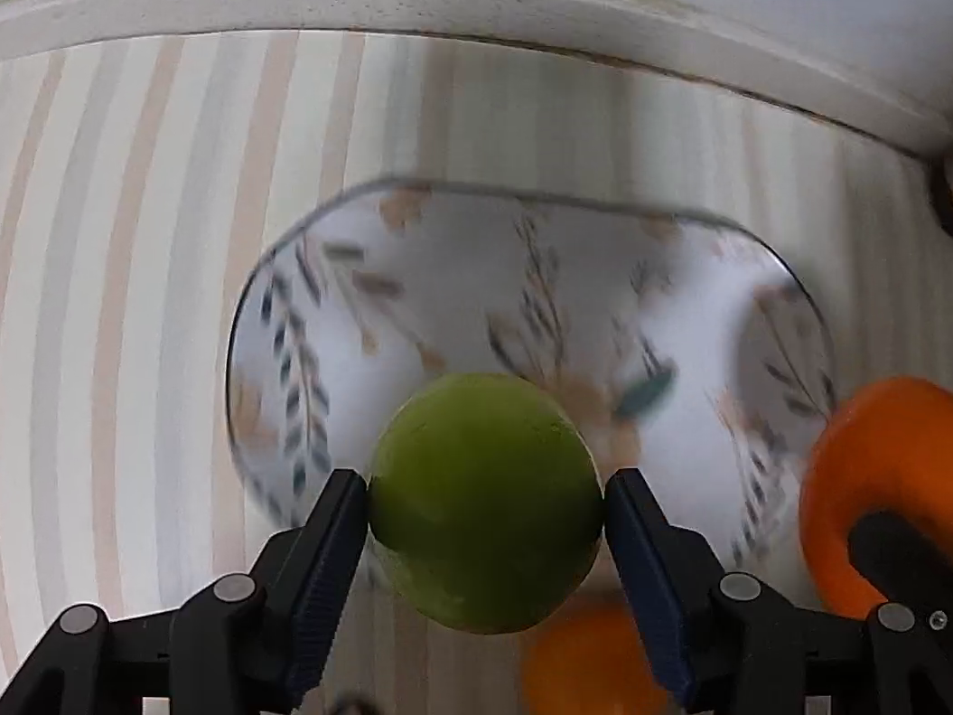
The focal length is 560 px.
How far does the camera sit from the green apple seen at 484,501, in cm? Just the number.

10.2

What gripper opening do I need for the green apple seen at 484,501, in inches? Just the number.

1.9

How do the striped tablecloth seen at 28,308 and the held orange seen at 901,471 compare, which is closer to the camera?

held orange

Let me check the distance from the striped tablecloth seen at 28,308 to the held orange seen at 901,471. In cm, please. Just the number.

35.3

